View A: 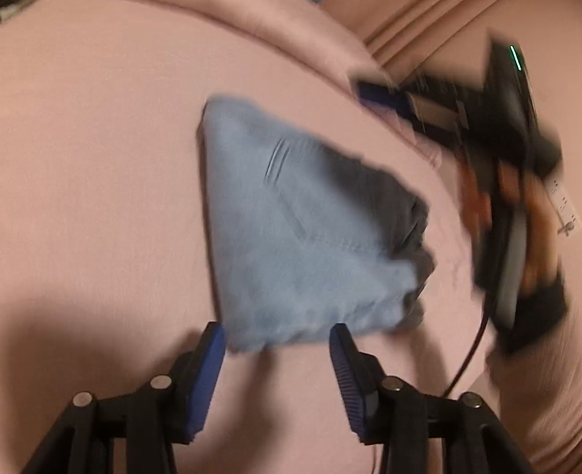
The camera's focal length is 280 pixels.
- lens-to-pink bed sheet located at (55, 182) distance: 10.5cm
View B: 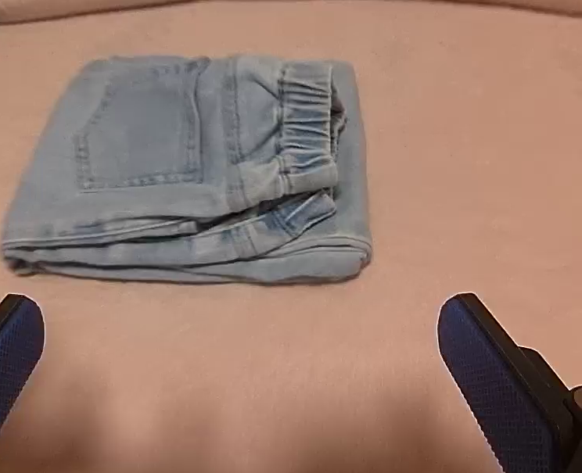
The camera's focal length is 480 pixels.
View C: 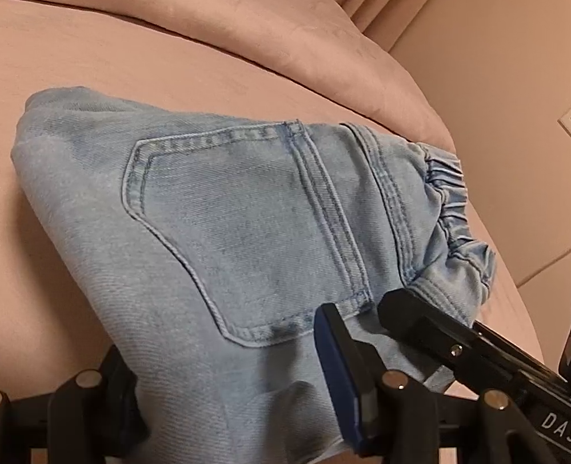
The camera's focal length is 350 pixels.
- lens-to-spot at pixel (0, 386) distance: 9.5cm
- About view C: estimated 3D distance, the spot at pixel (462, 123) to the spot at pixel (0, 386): 153.2cm
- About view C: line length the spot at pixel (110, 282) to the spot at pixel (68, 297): 6.5cm
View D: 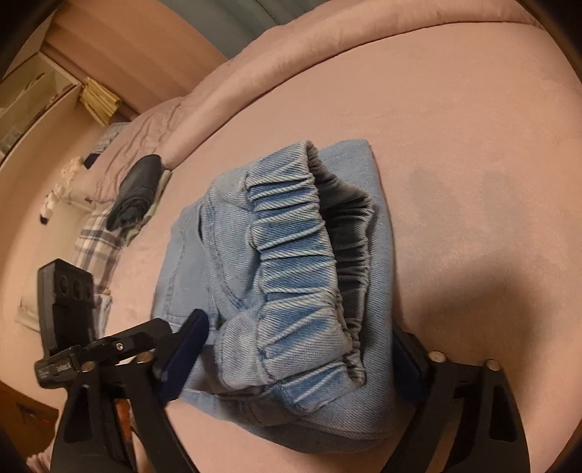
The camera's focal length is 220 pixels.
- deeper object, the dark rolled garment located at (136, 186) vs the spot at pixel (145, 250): the dark rolled garment located at (136, 186)
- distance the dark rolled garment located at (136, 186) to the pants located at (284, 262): 60.0cm
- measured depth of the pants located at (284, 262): 7.9cm
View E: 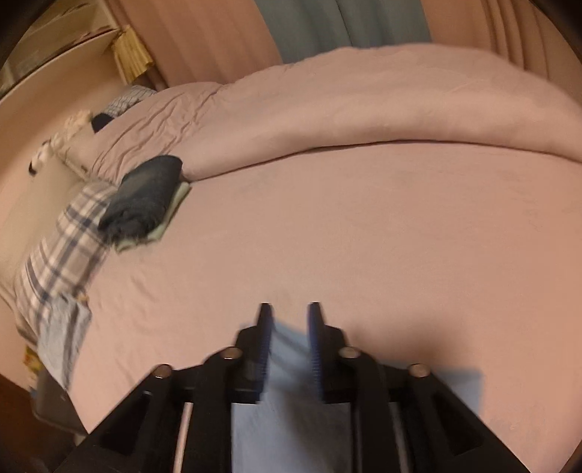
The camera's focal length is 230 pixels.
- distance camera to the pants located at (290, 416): 15.5cm
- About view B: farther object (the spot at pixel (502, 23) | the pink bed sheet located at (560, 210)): the spot at pixel (502, 23)
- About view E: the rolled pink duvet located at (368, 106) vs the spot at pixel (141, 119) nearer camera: the rolled pink duvet located at (368, 106)
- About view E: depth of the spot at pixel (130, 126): 68.2cm
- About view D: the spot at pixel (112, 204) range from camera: 68.3cm
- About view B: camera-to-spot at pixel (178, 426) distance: 21.6cm
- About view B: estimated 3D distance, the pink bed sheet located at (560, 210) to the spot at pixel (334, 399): 18.4cm
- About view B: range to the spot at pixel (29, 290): 26.2cm
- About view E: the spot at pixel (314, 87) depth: 48.2cm
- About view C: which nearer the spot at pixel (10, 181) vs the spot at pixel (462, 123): the spot at pixel (10, 181)
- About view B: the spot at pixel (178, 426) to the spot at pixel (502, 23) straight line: 44.2cm
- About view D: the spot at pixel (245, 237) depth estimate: 8.9cm
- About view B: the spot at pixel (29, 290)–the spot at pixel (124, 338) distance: 7.4cm
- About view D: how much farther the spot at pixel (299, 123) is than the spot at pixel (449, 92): 11.7cm
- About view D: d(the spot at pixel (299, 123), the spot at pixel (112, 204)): 84.4cm
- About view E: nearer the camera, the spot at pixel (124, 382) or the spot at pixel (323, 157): the spot at pixel (124, 382)
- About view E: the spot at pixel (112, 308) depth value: 36.1cm
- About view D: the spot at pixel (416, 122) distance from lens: 13.6cm
